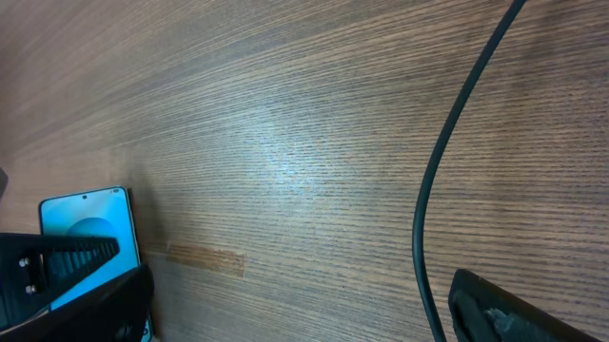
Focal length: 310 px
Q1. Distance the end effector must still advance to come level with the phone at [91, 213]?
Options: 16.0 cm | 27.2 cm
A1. 16.0 cm

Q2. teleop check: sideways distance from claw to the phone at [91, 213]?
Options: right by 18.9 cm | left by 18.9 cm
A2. left by 18.9 cm

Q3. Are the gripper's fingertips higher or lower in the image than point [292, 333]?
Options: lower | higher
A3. higher

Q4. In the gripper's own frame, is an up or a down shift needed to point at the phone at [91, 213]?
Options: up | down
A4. down

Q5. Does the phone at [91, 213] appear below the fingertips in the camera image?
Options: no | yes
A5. no

